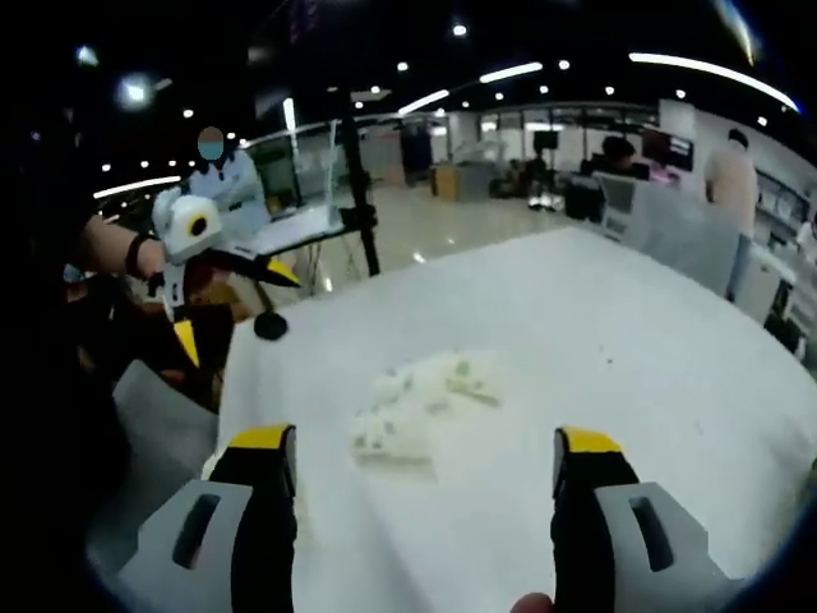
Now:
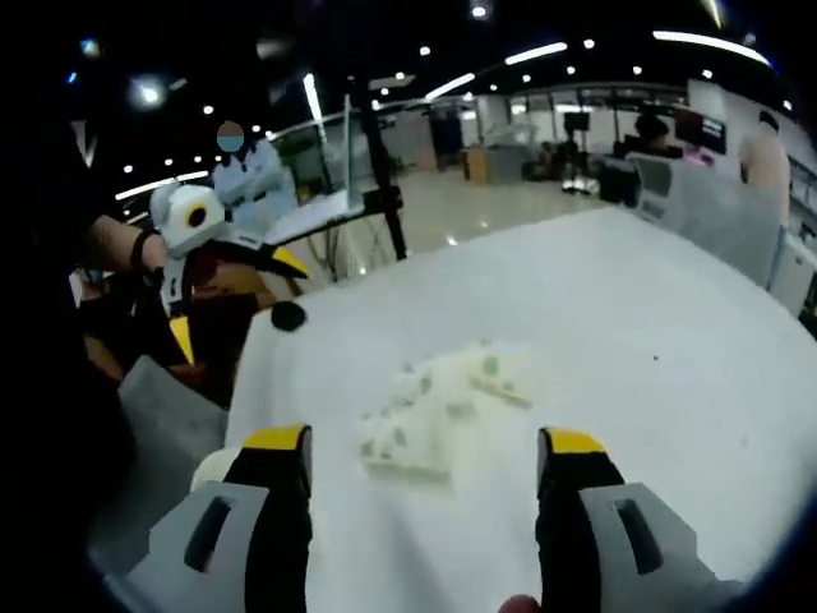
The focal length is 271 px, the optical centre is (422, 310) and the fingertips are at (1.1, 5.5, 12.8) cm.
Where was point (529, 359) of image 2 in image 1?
[498, 362]
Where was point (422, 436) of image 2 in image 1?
[408, 429]
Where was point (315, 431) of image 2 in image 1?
[299, 430]
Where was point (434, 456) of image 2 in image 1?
[420, 444]
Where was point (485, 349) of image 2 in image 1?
[458, 355]
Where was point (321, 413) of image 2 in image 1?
[309, 414]
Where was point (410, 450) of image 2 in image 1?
[399, 440]
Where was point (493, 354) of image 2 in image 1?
[465, 359]
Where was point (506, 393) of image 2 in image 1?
[477, 393]
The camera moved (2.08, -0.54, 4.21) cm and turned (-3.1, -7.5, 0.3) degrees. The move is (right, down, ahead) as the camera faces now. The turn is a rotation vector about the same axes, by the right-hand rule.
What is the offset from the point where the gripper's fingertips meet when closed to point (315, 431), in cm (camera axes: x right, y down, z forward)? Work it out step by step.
Same point in image 1: (299, 430)
Lens distortion: too large to triangulate
Depth by eye: about 28.5 cm
Right of the camera: about -12.8 cm
Down from the camera: about 14.5 cm
Offset = (right, down, depth) - fingertips = (-12.8, 14.5, 28.5) - (1.1, 5.5, 12.8) = (-13.9, 9.0, 15.7) cm
Would the fingertips close on that exact spot? no
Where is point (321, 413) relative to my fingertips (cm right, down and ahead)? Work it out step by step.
Same point in image 1: (309, 414)
Lens distortion: too large to triangulate
Depth by eye: about 30.6 cm
Right of the camera: about -12.7 cm
Down from the camera: about 12.9 cm
Offset = (right, down, depth) - fingertips = (-12.7, 12.9, 30.6) - (1.1, 5.5, 12.8) = (-13.8, 7.4, 17.8) cm
Would the fingertips close on that exact spot? no
